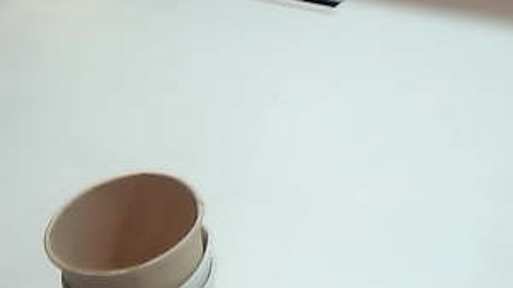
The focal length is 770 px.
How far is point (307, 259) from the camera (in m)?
0.51
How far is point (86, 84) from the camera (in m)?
0.74
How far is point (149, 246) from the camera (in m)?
0.42
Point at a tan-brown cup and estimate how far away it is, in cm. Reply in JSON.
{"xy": [125, 239], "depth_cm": 41.4}
